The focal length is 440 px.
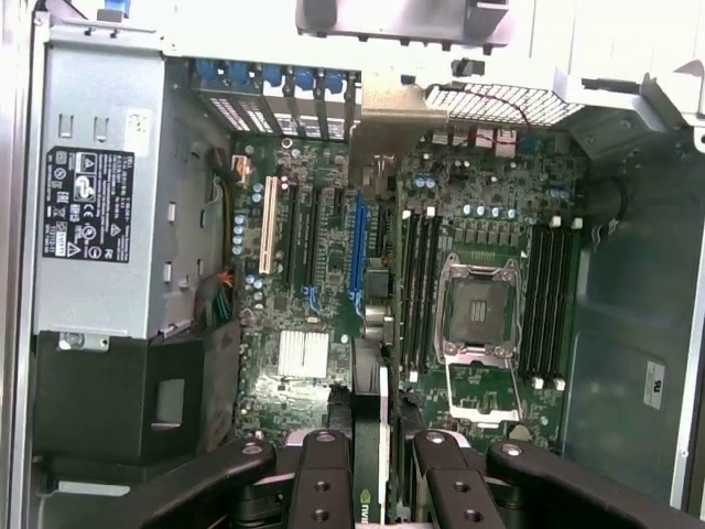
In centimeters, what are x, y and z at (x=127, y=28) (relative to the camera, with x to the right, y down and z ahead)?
(-12.8, -13.8, 24.4)

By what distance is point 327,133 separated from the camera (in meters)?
0.372

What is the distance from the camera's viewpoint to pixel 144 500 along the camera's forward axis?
79mm

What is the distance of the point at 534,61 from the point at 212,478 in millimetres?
262

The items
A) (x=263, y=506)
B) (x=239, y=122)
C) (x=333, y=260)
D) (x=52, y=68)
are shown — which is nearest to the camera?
(x=263, y=506)

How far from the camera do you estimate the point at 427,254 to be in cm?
39.7

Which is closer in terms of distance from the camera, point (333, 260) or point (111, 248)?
point (111, 248)

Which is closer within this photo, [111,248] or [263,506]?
[263,506]

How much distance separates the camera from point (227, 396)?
351mm

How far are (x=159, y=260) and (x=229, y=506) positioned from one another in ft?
0.657

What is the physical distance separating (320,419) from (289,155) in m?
0.244

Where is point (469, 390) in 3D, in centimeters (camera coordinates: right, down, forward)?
(11.0, 11.3, 40.5)

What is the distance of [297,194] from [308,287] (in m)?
0.084

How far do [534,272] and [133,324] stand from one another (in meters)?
0.333

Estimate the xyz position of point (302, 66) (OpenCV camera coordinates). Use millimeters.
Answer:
(-28, -116, 246)

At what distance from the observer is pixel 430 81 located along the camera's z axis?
0.248m

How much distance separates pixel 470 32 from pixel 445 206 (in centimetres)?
16.8

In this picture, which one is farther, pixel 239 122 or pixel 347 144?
pixel 347 144

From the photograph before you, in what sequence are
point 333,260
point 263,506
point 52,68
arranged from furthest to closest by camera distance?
point 333,260 → point 52,68 → point 263,506

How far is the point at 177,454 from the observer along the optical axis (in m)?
0.276

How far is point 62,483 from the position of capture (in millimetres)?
266

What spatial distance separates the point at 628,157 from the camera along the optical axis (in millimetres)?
323

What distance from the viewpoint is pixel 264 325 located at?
39.7 centimetres
